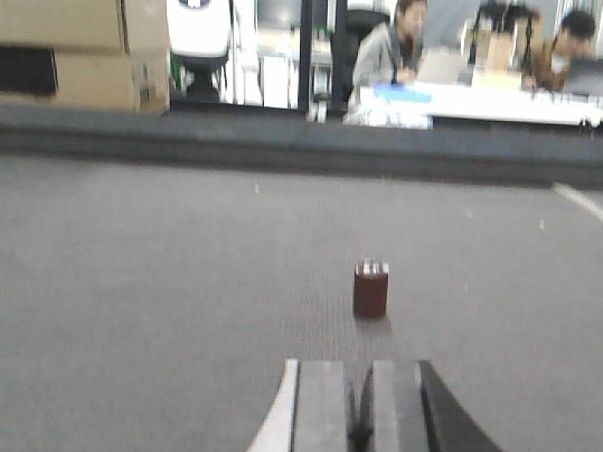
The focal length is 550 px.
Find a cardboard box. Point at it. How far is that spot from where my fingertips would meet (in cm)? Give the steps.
Where the fingertips would meet: pixel (357, 387), depth ≈ 12.0 cm
Cardboard box: pixel (120, 83), depth ≈ 89.7 cm
Forward = object depth − fingertip depth = 89.7 − 12.0 = 77.7 cm
Right of the fingertips ≈ -38.4 cm
Down from the fingertips ≈ -30.2 cm
Total distance = √(forward² + right² + down²) = √(77.7² + (-38.4)² + (-30.2)²) = 91.8 cm
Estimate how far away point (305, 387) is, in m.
0.099
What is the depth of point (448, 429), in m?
0.089
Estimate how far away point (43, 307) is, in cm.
46.4
